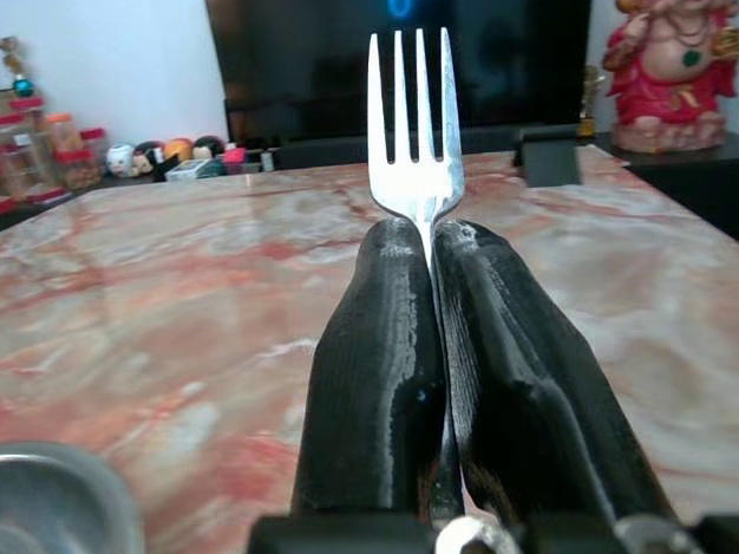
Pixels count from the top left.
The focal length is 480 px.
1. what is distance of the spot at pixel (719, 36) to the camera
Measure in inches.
It's roughly 45.7 inches from the lens.
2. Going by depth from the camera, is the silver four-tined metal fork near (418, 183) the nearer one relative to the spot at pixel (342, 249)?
yes
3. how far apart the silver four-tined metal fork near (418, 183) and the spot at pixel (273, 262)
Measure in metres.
Straight line: 0.352 metres.
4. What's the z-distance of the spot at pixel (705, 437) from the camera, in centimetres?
It's 22.0 centimetres away.
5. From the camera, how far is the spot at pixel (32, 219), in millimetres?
Somewhere near 716 millimetres.
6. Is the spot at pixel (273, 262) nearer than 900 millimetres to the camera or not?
yes
